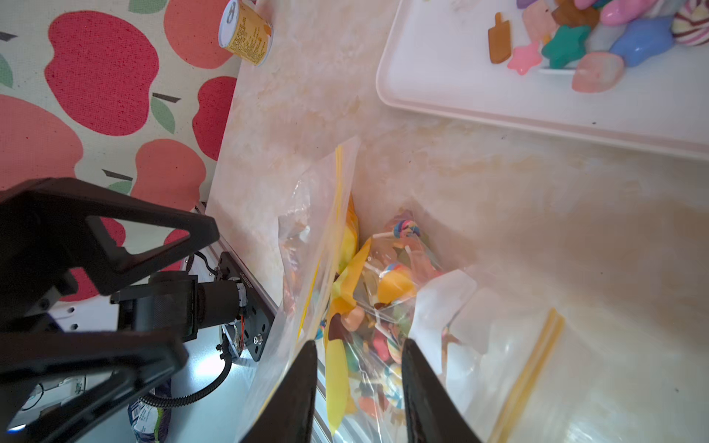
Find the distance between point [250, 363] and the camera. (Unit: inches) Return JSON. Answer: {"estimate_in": 14.6}
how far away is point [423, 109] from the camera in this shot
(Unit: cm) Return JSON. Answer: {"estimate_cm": 22.9}
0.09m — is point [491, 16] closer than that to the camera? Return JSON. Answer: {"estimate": false}
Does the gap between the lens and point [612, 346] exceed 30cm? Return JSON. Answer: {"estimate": false}
